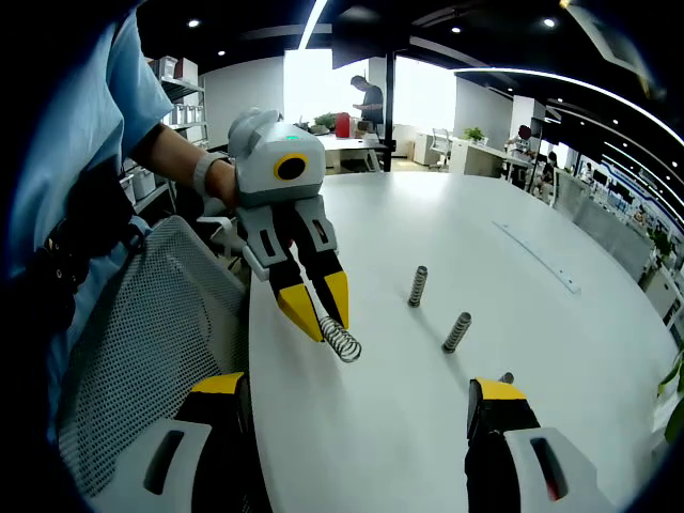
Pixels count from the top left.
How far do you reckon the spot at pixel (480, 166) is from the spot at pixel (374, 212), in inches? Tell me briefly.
Close to 137.9 inches.
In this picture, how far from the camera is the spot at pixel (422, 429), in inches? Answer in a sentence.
The depth is 6.6 inches.
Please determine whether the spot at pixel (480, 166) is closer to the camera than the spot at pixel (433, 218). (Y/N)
N
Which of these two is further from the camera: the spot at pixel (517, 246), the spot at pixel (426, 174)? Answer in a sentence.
I'd go with the spot at pixel (426, 174).
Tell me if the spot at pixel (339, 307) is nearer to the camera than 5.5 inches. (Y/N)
N
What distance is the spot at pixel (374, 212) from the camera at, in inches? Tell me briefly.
Somewhere near 20.3 inches.
